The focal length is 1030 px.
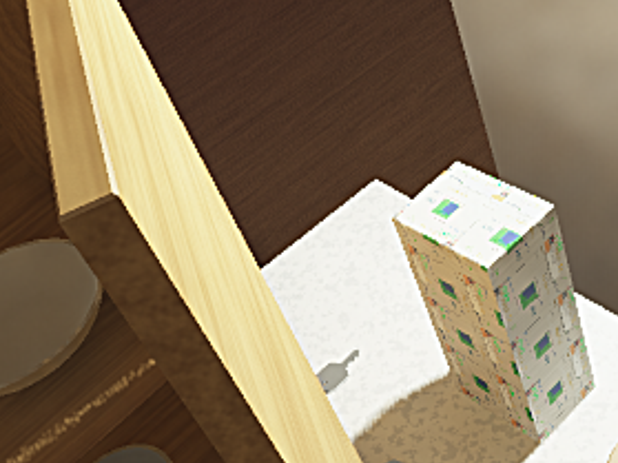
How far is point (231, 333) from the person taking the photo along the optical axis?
0.310m

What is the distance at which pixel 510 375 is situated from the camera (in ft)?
2.282

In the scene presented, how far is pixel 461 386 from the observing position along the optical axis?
78.4cm

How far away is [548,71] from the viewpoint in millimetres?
942

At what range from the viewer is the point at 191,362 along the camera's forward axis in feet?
0.861

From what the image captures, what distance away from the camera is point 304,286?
943 millimetres
